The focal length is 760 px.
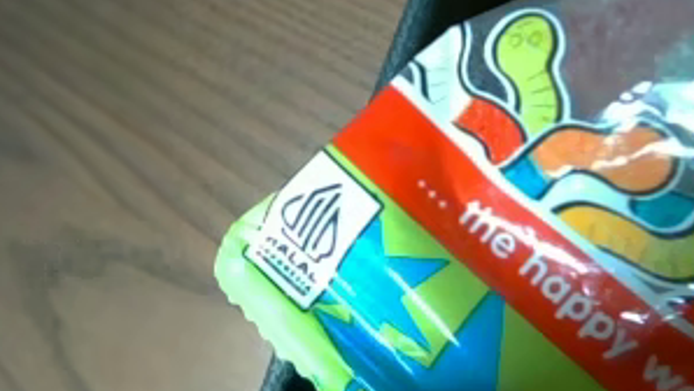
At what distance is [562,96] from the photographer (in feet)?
0.249

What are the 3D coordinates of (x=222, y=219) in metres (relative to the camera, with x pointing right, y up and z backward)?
(-0.032, -0.006, -0.190)

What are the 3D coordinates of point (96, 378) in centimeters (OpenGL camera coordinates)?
(-7.3, -5.3, -21.6)

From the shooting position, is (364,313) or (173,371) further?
(173,371)

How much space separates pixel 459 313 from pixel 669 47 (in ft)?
0.108

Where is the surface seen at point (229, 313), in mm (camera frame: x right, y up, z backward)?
(-30, -30, -190)

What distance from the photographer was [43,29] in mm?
215

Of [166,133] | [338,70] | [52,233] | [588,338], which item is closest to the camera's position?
[588,338]

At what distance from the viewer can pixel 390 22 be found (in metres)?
0.163

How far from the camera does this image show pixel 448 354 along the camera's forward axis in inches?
2.93

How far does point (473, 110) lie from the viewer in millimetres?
78

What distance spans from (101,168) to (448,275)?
15.5 centimetres

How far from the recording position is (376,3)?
164 mm

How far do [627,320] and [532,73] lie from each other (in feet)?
0.084

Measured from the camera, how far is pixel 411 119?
0.080m

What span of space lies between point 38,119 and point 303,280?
0.167 meters

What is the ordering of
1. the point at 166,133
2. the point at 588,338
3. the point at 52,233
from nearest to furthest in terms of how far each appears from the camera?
1. the point at 588,338
2. the point at 166,133
3. the point at 52,233

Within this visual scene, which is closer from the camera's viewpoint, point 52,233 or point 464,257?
point 464,257

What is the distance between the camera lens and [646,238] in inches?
2.78

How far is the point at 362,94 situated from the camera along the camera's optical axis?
16.7cm

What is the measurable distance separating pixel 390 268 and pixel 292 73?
0.349ft

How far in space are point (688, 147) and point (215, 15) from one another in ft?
0.448

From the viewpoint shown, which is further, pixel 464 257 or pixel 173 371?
pixel 173 371
